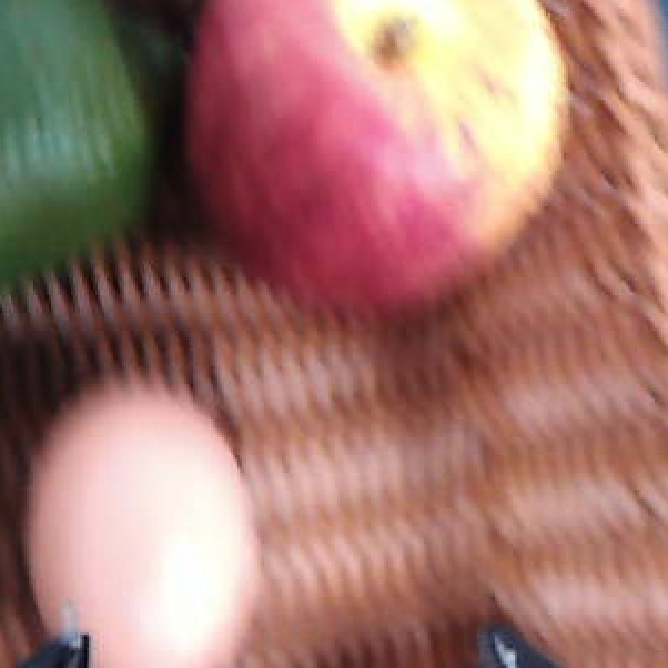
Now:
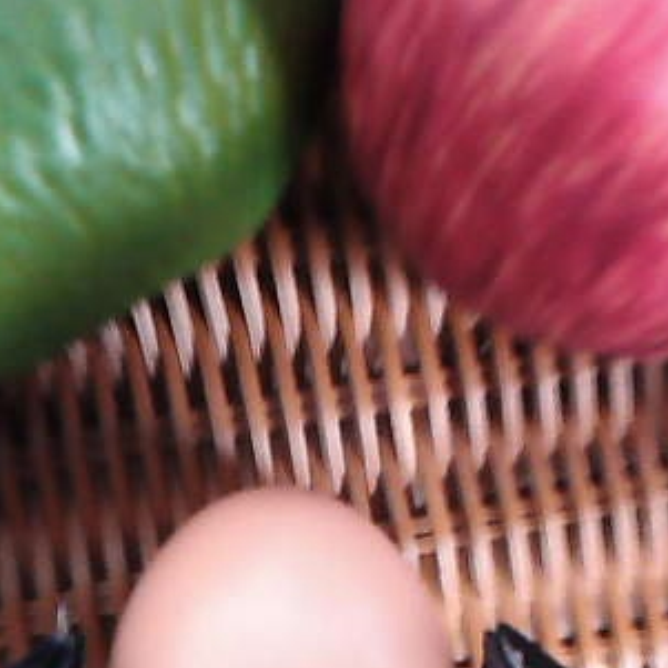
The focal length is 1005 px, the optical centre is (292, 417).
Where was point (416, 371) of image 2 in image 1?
[234, 341]
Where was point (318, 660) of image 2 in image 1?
[165, 468]
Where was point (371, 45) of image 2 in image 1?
[201, 125]
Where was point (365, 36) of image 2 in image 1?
[198, 121]
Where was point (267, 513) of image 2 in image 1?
[138, 394]
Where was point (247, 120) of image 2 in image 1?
[135, 162]
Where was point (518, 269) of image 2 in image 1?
[276, 241]
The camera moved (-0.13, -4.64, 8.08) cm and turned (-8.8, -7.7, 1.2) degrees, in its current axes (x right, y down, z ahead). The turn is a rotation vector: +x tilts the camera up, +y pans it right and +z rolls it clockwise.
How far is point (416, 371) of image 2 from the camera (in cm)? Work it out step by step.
Match in image 1: (234, 341)
Lens distortion: small
Corrected for the turn = (234, 341) rotated by (8.8, 7.7, -1.2) degrees = (366, 182)
Parallax in y = 182 - 371 = -189 px
Pixels from centre = 182 - 417 = -235 px
Depth = (focal length · move down - pixels from centre · move ahead) / parallax = (1005 · (-4.64) - (-235) · 8.08) / (-189) = (-4663.2 - (-1898.8)) / (-189) = -2764.4 / (-189) = 14.6 cm
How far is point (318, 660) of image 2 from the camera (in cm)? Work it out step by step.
Match in image 1: (165, 468)
Lens distortion: small
Corrected for the turn = (165, 468) rotated by (8.8, 7.7, -1.2) degrees = (300, 314)
Parallax in y = 314 - 660 = -346 px
Pixels from centre = 314 - 417 = -103 px
Depth = (focal length · move down - pixels from centre · move ahead) / parallax = (1005 · (-4.64) - (-103) · 8.08) / (-346) = (-4663.2 - (-832.24)) / (-346) = -3830.96 / (-346) = 11.1 cm
